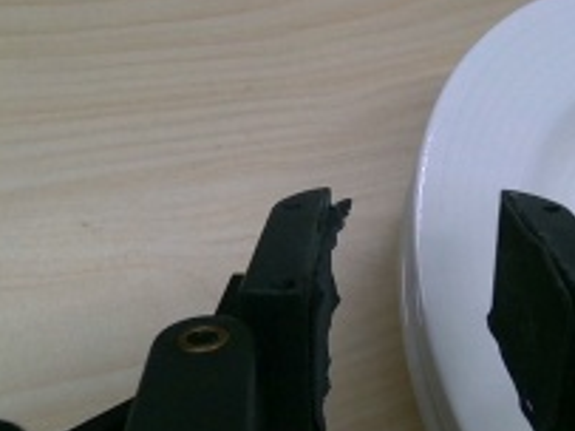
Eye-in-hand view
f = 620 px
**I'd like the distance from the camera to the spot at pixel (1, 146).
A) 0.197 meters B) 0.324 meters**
A

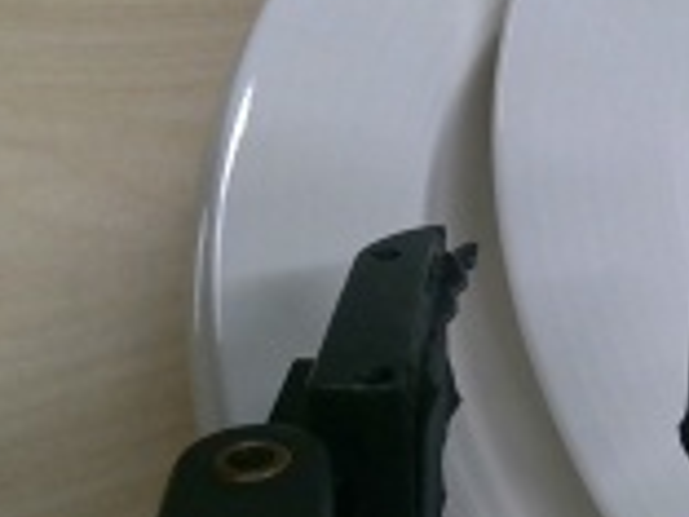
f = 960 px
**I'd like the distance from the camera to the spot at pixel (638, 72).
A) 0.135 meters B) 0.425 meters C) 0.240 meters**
A

